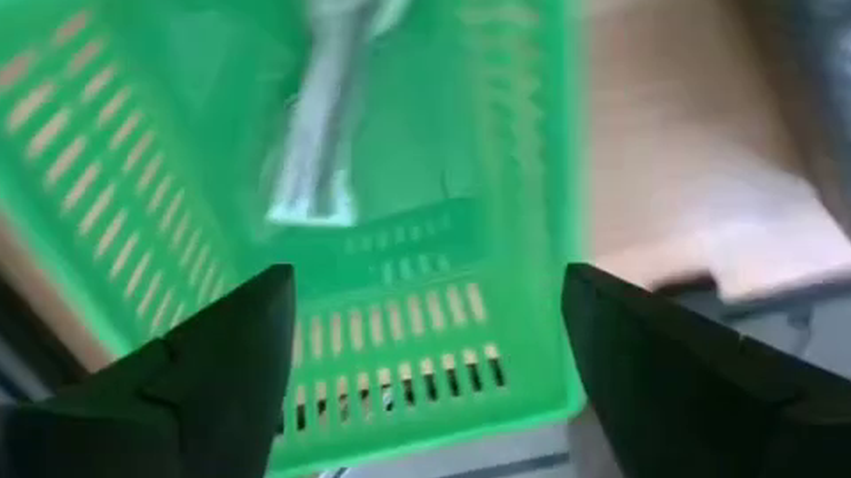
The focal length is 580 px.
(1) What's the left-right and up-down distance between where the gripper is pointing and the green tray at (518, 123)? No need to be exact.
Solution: 2 cm right, then 2 cm up.
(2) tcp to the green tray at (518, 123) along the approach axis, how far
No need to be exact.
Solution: 3 cm.
